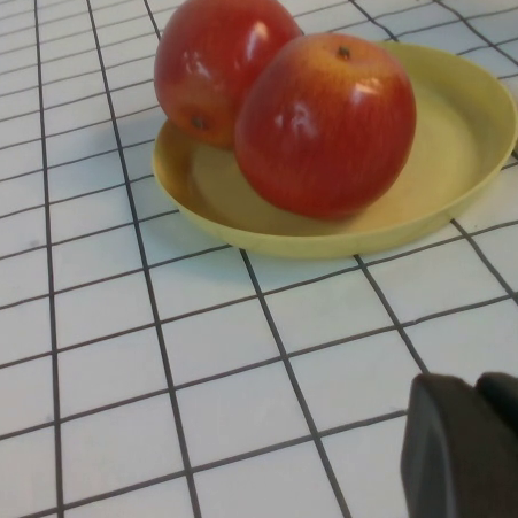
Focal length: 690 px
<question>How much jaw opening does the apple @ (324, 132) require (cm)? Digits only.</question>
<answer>7.5</answer>
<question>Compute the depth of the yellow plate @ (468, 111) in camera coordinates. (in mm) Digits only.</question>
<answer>367</answer>
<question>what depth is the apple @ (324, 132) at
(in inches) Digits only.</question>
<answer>11.4</answer>
